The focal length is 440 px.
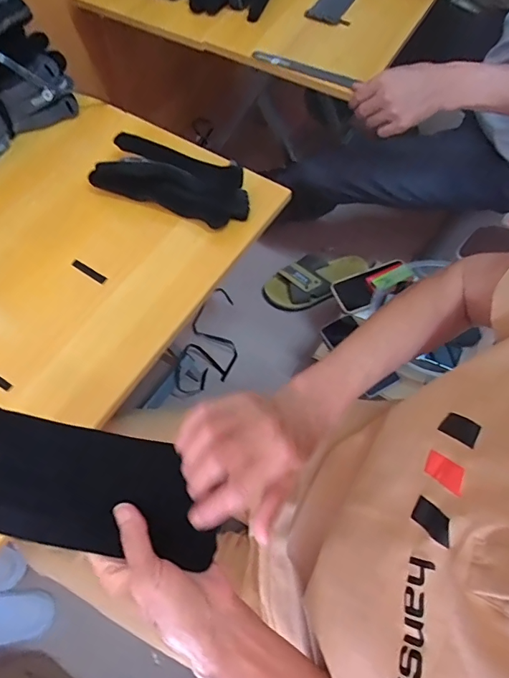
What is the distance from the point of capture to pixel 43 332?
0.509 metres

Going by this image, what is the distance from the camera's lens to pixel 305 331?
1.046 m

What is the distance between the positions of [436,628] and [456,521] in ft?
0.176

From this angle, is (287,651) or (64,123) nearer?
(287,651)

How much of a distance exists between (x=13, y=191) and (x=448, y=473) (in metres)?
0.633

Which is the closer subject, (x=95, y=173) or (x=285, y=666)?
(x=285, y=666)

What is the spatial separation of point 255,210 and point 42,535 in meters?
0.434

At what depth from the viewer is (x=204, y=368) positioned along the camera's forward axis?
101.0 cm

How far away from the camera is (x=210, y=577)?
0.311 m

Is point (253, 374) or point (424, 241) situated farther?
point (424, 241)

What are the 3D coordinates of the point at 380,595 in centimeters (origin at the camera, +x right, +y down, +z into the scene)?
(7.6, 15.6, 26.6)

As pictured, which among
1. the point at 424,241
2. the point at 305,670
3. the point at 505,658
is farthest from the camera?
the point at 424,241

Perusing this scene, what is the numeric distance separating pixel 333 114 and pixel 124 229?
2.834ft

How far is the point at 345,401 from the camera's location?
0.368 m

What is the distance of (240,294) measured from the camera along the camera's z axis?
1102 millimetres

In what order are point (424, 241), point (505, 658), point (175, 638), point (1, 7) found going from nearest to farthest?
point (505, 658)
point (175, 638)
point (1, 7)
point (424, 241)

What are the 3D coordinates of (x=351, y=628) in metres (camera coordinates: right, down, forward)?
(0.061, 0.184, 0.277)

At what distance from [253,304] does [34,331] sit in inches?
25.33

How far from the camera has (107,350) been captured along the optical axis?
0.512 m

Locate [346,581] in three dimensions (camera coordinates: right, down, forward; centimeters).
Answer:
(6.3, 16.6, 30.0)

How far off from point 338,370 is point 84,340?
11.97 inches

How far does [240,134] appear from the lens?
117.8 centimetres

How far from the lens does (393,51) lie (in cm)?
99.5
